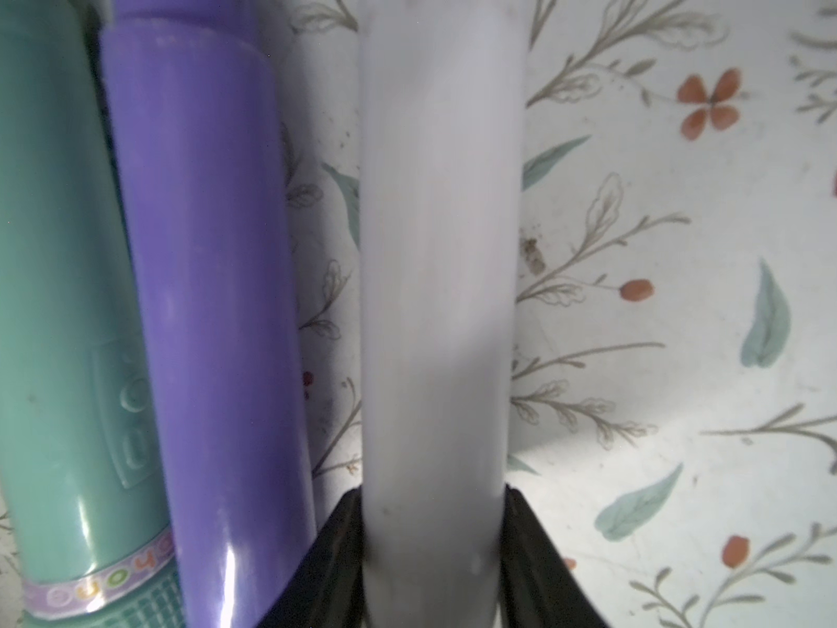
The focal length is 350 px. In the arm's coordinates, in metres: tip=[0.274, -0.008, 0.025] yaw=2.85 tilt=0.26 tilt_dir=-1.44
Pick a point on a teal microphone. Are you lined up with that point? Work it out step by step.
Teal microphone: at (41, 271)
Where the gripper would land: (444, 464)
Offset right in the image ≈ -0.092 m
Offset up in the image ≈ 0.060 m
Image right, in the arm's axes = (cos(yaw), sin(yaw)) = (cos(2.85), sin(2.85)) = (-0.958, 0.287)
Image up, in the arm's axes = (-sin(yaw), cos(yaw)) = (-0.287, -0.958)
Move = offset right · image right + offset up · image up = -0.092 · (-0.958, 0.287) + 0.060 · (-0.287, -0.958) = (0.071, -0.084) m
New position = tip + move = (0.274, -0.008) + (0.071, -0.084) = (0.345, -0.092) m
Distance to move = √(0.071² + (-0.084)²) = 0.110 m
Lined up (within 0.02 m)? 0.110 ≥ 0.02, so no
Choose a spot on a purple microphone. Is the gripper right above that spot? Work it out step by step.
Purple microphone: at (209, 271)
Where the gripper would land: (444, 464)
Offset right in the image ≈ -0.049 m
Offset up in the image ≈ 0.060 m
Image right, in the arm's axes = (cos(yaw), sin(yaw)) = (cos(2.85), sin(2.85)) = (-0.958, 0.287)
Image up, in the arm's axes = (-sin(yaw), cos(yaw)) = (-0.287, -0.958)
Move = offset right · image right + offset up · image up = -0.049 · (-0.958, 0.287) + 0.060 · (-0.287, -0.958) = (0.030, -0.072) m
New position = tip + move = (0.274, -0.008) + (0.030, -0.072) = (0.304, -0.080) m
Distance to move = √(0.030² + (-0.072)²) = 0.078 m
Lined up (within 0.02 m)? 0.078 ≥ 0.02, so no
